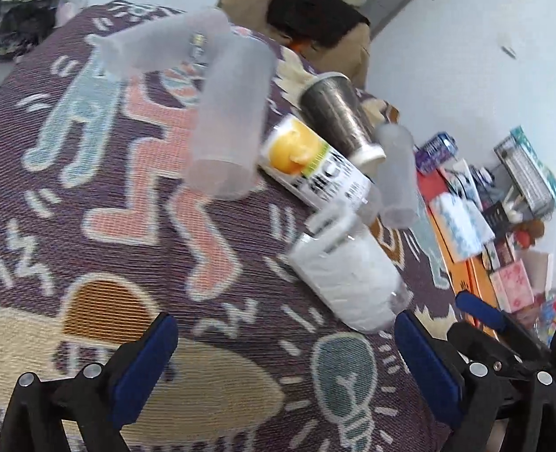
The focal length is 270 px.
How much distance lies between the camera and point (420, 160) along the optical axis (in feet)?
1.86

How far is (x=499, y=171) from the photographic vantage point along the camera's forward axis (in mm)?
754

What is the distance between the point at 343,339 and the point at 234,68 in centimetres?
28.2

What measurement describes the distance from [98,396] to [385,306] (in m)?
0.20

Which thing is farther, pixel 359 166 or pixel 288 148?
pixel 359 166

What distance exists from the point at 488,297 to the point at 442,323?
0.35 meters

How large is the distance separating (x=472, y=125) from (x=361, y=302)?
3.742 ft

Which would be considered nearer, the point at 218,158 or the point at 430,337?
the point at 430,337

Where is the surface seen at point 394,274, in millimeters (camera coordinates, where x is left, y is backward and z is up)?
(-92, -200, -38)

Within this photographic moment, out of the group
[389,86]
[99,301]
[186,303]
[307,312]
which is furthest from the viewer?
[389,86]

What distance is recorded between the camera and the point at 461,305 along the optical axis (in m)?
0.21

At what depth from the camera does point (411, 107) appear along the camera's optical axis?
46.85 inches

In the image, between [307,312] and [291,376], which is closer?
[291,376]

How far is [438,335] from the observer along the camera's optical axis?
312 mm

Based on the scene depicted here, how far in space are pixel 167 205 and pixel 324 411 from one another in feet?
0.69

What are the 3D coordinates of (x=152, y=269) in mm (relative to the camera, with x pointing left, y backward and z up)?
(87, -173, -29)

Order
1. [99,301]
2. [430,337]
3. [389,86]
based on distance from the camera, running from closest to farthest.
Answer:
[430,337] < [99,301] < [389,86]

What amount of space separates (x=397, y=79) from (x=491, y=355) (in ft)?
5.18

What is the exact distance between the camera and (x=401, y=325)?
0.10 m

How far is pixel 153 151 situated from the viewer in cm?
21.9

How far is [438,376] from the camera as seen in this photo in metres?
0.07

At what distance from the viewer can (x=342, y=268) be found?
195 millimetres

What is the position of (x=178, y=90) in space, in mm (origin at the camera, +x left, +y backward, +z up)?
(116, -274, 158)
